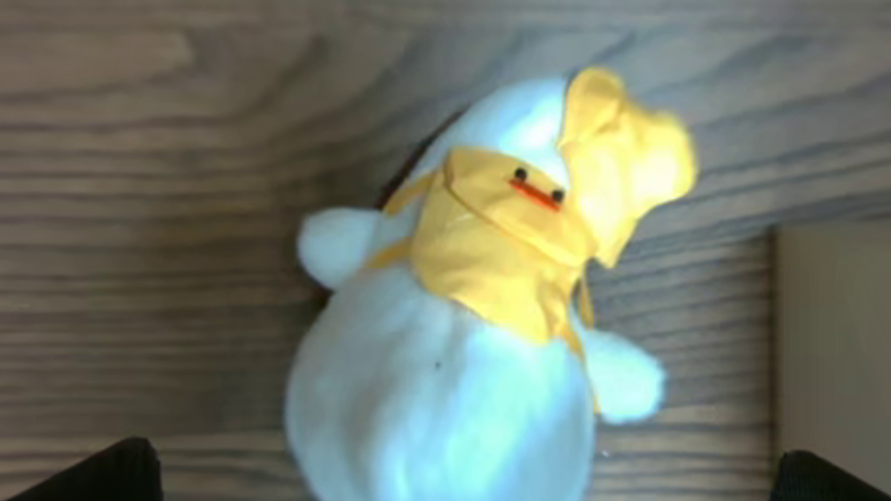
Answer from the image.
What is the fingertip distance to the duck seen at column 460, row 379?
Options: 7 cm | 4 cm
4 cm
